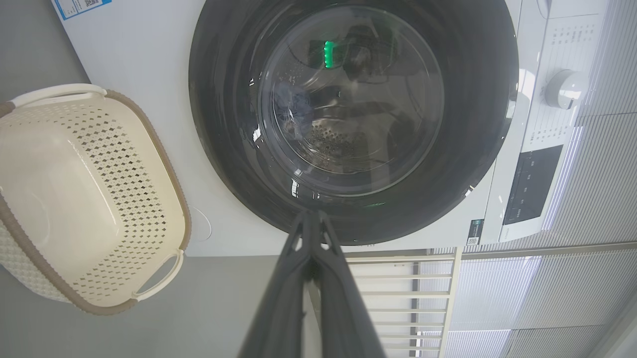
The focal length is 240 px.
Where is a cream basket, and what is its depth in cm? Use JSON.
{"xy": [96, 219], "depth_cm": 43.5}
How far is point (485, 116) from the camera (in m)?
0.341
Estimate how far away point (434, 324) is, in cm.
202.8
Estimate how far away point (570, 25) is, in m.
0.308
